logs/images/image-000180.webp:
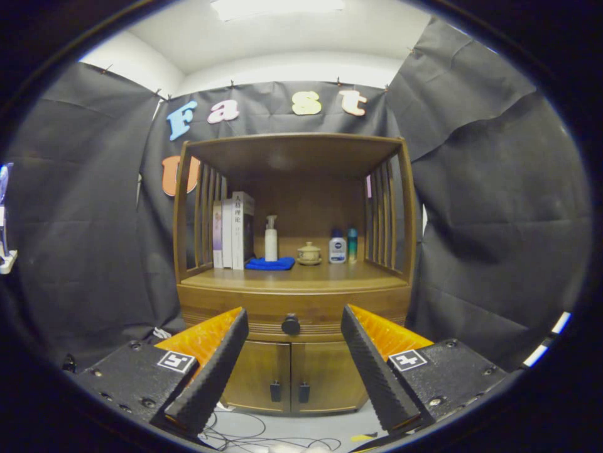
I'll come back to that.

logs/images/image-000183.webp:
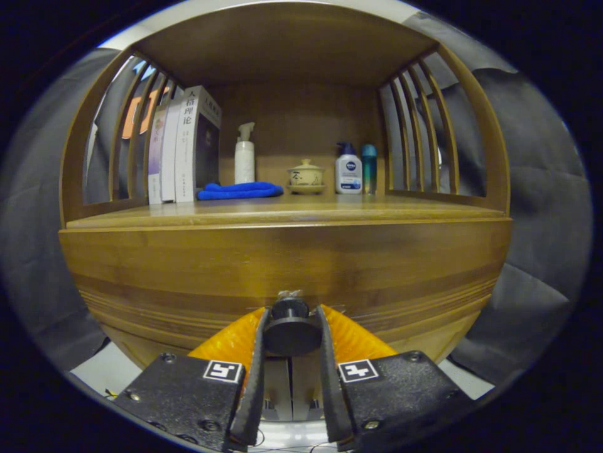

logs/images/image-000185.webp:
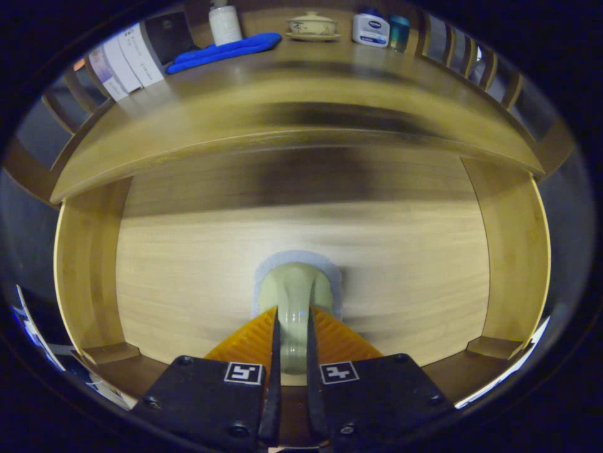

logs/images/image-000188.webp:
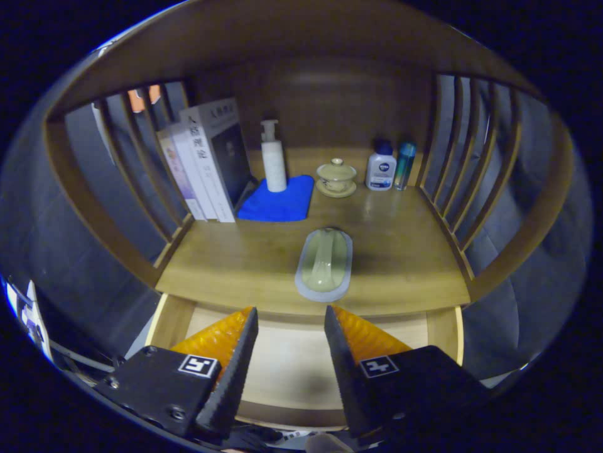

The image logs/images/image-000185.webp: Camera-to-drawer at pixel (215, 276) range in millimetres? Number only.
180
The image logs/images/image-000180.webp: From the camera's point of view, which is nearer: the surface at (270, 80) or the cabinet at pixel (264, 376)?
cabinet at pixel (264, 376)
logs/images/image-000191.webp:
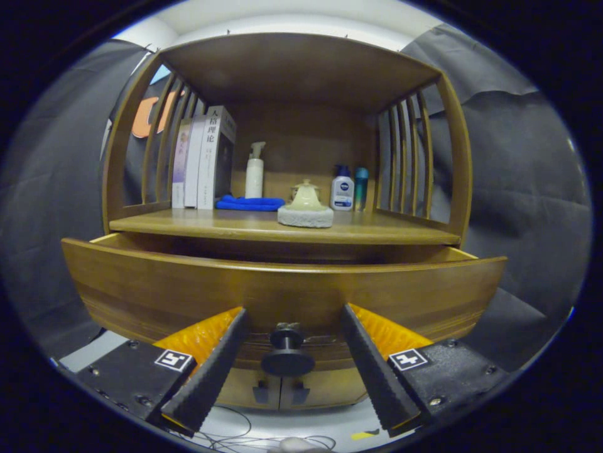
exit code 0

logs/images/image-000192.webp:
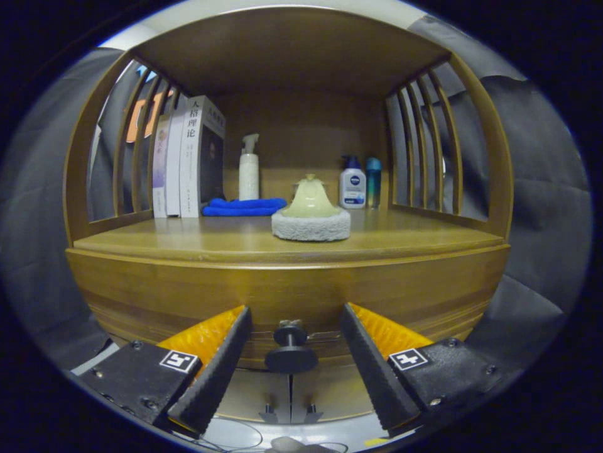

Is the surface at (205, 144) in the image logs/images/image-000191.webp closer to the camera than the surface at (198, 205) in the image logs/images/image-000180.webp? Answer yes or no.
yes
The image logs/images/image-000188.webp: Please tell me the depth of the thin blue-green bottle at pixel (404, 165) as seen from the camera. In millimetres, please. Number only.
392
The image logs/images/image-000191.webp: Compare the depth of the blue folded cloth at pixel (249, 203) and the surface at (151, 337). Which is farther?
blue folded cloth at pixel (249, 203)
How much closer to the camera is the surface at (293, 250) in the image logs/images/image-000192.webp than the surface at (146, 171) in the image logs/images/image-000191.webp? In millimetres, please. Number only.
131
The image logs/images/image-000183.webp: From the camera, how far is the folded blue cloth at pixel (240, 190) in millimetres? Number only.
323
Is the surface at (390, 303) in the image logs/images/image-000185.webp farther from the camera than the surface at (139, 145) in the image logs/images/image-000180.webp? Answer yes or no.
no
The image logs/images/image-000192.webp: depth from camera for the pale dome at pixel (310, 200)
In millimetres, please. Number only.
169
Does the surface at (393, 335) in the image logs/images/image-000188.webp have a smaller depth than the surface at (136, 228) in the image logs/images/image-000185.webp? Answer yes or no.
no
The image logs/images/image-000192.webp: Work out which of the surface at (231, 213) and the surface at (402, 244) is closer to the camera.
surface at (402, 244)
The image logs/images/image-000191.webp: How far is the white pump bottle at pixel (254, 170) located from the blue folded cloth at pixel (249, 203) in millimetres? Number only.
138
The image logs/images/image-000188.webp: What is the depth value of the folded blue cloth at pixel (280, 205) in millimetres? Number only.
403
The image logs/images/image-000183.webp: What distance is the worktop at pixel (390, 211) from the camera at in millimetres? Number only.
135
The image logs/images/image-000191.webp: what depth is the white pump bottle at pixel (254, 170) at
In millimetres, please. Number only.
486
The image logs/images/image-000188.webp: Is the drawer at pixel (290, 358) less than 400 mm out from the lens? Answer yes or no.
yes
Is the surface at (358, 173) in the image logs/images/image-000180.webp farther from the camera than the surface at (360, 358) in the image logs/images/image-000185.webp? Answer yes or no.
yes
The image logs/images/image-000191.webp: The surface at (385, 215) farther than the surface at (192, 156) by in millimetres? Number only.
129
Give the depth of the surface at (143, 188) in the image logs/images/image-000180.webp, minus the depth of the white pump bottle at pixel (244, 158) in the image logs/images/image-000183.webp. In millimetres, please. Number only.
586
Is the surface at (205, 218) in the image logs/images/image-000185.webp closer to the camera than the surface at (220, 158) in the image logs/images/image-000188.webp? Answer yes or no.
yes
